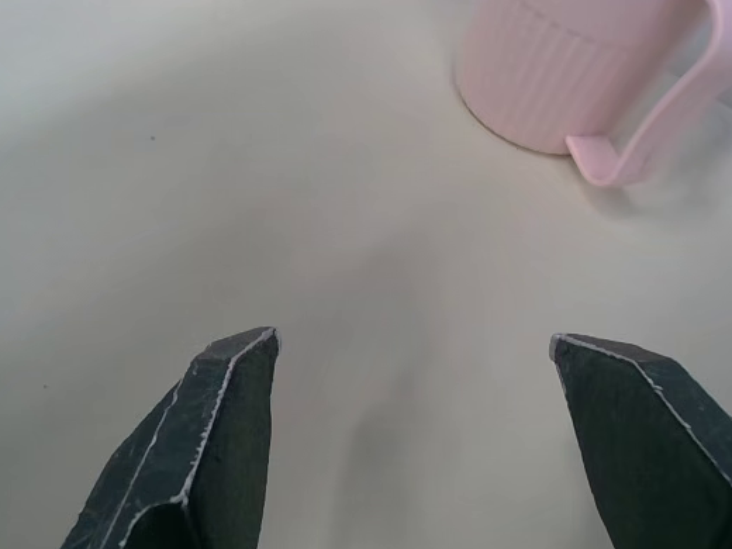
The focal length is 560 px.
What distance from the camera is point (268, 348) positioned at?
93 millimetres

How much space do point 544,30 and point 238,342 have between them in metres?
0.152

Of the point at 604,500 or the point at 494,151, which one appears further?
the point at 494,151

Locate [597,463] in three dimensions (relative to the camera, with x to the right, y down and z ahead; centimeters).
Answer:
(3.6, 3.0, 8.5)

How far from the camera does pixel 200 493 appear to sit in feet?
0.200

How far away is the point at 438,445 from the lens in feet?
0.448

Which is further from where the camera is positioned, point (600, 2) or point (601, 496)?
point (600, 2)

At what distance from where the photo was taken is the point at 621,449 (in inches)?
3.04

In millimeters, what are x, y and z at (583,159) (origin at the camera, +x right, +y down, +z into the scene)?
(81, -43, 205)

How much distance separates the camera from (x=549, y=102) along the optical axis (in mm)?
199

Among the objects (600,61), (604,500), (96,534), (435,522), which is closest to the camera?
(96,534)

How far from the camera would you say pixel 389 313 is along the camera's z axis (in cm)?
16.1

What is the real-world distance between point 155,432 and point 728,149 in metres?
0.260

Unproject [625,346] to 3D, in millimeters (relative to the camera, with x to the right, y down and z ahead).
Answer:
(41, 11, 86)

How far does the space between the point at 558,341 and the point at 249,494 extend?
0.198 feet

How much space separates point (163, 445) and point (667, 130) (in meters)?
0.175

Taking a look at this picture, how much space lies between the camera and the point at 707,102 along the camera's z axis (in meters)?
0.163

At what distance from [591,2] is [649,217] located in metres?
0.083

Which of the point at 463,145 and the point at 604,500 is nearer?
the point at 604,500

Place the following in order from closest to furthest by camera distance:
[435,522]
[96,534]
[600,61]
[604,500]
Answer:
[96,534] < [604,500] < [435,522] < [600,61]

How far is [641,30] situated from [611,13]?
11 mm

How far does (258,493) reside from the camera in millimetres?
81

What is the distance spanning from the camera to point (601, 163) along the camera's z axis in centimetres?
20.6
